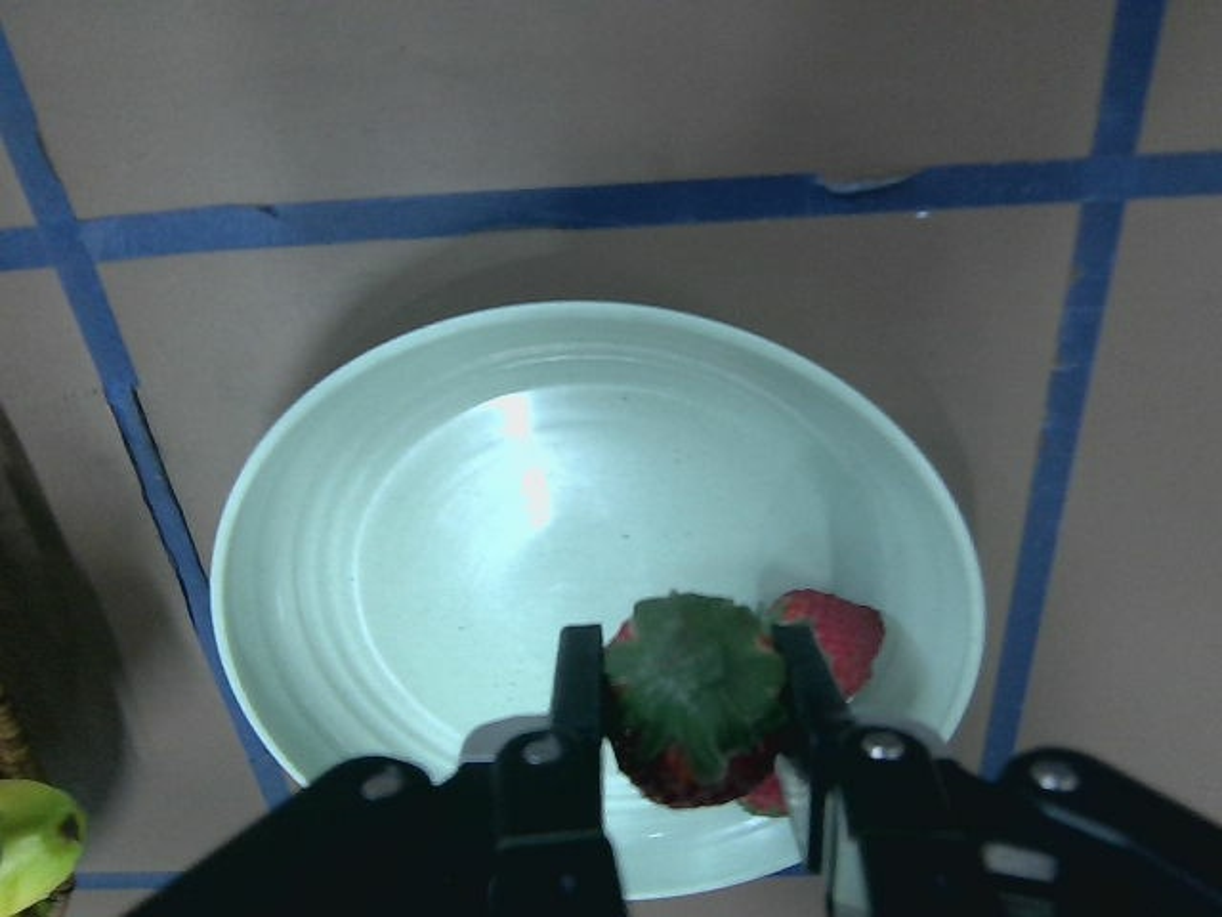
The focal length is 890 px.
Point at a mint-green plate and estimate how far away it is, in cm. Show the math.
Position in the image: (516, 472)
Edges: (215, 565), (951, 500)
Apparent size = √((951 − 215)² + (565 − 500)²) = 739 px
Actual size ≈ 17.7 cm
Depth = focal length × actual size / apparent size = 890 × 17.7 / 739 = 21.3 cm
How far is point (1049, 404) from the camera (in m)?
0.221
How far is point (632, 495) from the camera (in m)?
0.229
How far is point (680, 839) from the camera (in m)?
0.282
